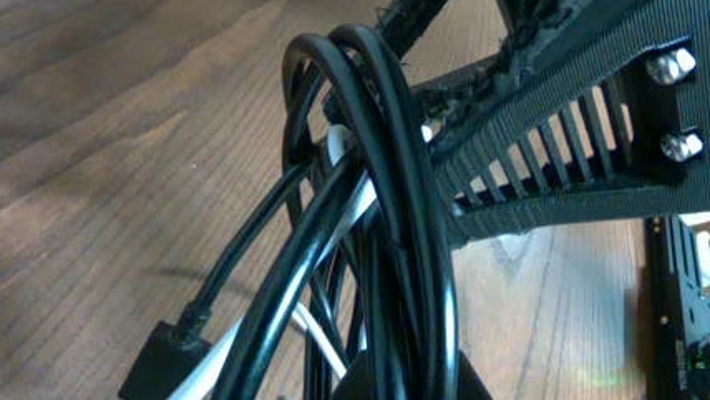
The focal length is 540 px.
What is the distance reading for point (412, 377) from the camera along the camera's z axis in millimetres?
70

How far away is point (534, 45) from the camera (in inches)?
3.57

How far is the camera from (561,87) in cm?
9.1

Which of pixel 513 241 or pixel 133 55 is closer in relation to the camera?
pixel 133 55

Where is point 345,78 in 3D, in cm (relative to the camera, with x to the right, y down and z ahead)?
(-0.1, -1.8, 8.2)

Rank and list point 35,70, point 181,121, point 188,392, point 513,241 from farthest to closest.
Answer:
point 513,241
point 181,121
point 35,70
point 188,392

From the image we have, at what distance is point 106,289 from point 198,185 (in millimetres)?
61

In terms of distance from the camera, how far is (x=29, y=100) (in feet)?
0.740

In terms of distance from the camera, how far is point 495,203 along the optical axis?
11.3 cm

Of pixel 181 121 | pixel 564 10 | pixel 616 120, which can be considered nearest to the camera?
pixel 564 10

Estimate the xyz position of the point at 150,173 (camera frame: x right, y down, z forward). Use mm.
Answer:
(-87, -12, 241)

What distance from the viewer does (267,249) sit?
0.846 feet

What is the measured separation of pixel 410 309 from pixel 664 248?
51.4cm

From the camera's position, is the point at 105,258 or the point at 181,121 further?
the point at 181,121

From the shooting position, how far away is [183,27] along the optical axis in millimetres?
288

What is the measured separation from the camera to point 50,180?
0.217 metres

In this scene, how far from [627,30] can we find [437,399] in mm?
65

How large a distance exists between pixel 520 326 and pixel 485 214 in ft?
0.835

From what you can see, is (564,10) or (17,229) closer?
(564,10)

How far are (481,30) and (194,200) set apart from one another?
0.354 meters

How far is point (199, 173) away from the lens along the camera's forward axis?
0.255m

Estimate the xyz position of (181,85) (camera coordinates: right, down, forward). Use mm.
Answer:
(-84, -56, 271)
